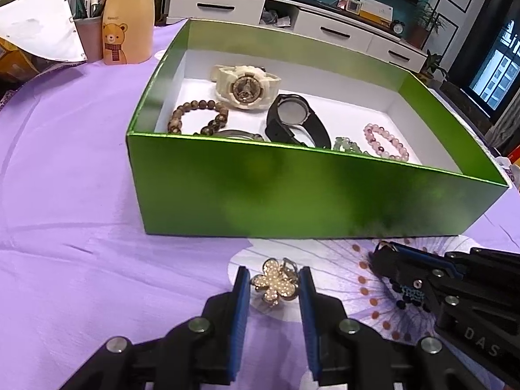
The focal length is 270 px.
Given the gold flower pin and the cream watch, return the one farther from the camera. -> The cream watch
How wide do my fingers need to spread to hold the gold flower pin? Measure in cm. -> 1.9 cm
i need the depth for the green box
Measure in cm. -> 12.1 cm
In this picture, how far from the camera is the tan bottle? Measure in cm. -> 22.6 cm
